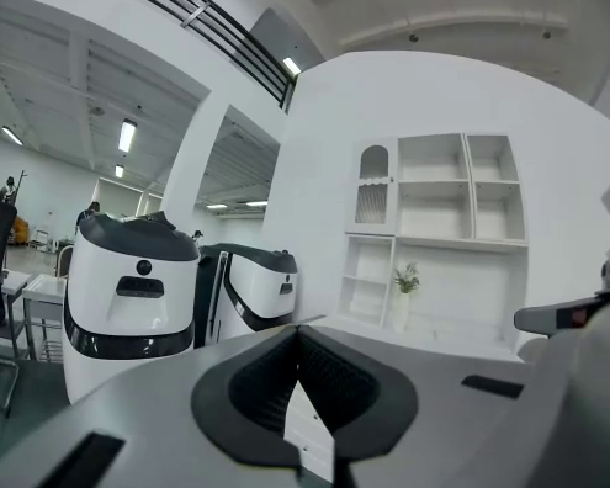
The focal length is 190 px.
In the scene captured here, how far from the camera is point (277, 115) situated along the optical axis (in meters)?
1.980

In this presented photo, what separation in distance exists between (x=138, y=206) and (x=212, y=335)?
18.878 feet

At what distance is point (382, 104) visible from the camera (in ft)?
4.527

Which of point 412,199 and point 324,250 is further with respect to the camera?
point 324,250

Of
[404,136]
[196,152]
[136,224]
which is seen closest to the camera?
[136,224]

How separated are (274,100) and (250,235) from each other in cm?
381.3

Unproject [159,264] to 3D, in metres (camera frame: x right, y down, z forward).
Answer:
(-0.515, 0.077, 0.556)

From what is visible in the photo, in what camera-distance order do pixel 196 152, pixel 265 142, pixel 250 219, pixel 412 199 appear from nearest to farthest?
pixel 412 199
pixel 196 152
pixel 265 142
pixel 250 219

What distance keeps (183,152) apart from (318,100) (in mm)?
1642

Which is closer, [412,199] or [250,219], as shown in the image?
[412,199]

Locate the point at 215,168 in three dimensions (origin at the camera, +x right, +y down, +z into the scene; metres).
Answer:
(-1.828, -1.549, 3.387)

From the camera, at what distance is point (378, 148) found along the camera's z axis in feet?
3.560

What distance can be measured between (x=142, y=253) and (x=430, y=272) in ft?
4.703

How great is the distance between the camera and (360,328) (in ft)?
2.918

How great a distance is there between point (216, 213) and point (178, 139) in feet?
12.291

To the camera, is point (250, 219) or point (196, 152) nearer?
point (196, 152)

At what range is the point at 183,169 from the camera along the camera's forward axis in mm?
1216

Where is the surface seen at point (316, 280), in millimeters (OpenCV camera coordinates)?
(89, 289, 1466)

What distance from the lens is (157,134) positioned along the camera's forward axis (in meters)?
2.182

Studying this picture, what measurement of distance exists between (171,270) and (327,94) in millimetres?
2344

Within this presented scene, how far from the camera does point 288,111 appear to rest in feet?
7.051

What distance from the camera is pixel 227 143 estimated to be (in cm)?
251.6

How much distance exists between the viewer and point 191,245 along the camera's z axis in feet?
2.367
